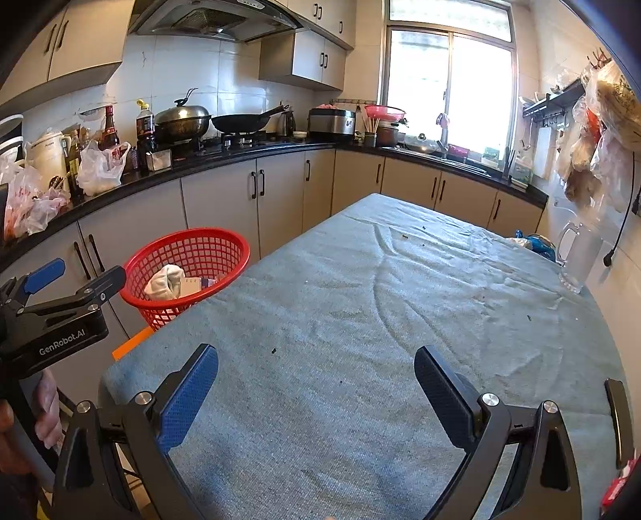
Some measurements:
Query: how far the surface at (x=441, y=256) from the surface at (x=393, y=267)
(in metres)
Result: Just about 0.119 metres.
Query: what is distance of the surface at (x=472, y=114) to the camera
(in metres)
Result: 1.340 metres, roughly.
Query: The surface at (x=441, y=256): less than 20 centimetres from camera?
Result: no
